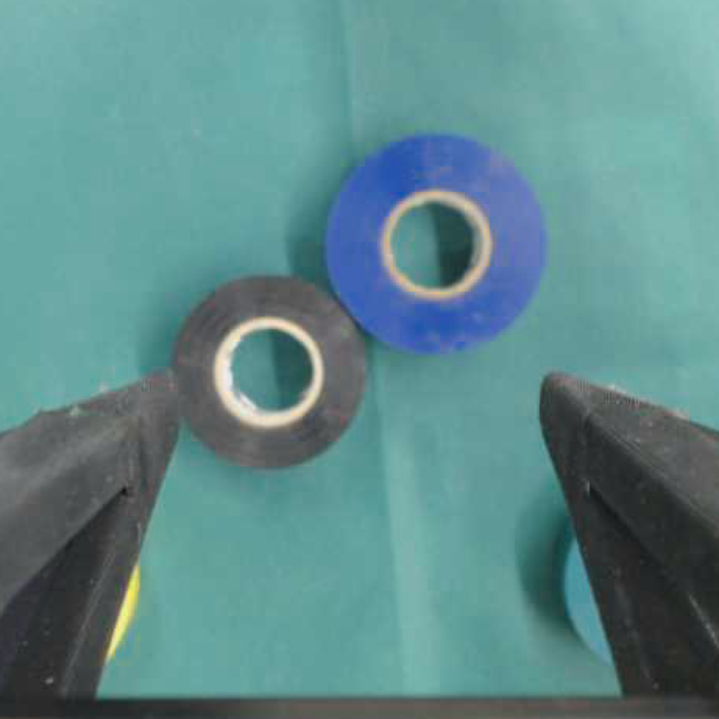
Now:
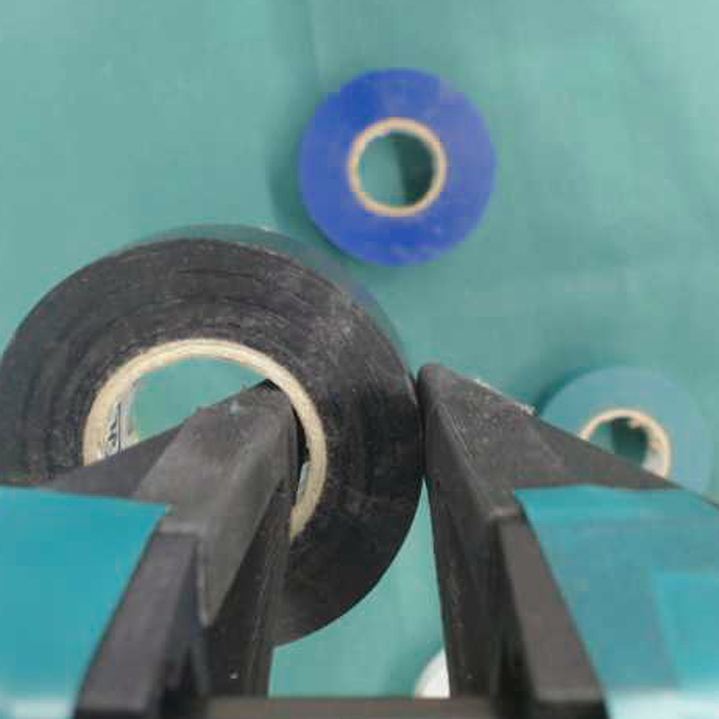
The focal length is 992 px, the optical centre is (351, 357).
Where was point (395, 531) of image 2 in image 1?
moved
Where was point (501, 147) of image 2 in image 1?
[550, 227]
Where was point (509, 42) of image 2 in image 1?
[566, 112]
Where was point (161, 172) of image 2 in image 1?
[169, 231]
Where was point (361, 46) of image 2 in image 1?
[401, 105]
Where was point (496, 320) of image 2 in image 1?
[534, 418]
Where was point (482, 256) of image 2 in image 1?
[522, 346]
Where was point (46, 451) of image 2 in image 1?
on the gripper
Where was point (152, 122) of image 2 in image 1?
[162, 175]
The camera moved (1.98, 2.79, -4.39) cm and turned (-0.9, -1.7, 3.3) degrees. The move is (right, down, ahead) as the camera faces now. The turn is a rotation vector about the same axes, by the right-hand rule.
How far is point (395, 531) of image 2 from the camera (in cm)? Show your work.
Same point in image 1: it moved, so can't triangulate
Depth by eye ≈ 13.6 cm
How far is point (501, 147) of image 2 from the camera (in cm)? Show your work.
Same point in image 1: (550, 227)
Lens distortion: small
With the camera's turn undone = (550, 227) rotated by (0.9, 1.7, -3.3) degrees = (573, 198)
Disparity in x = 573 - 501 = 72 px
Pixels from centre = 573 - 351 = 222 px
Depth = (focal length * move right - pixels from centre * move ahead) / disparity = (992 * 1.98 - 222 * (-4.39)) / 72 = (1964.16 - (-974.58)) / 72 = 2938.74 / 72 = 40.8 cm
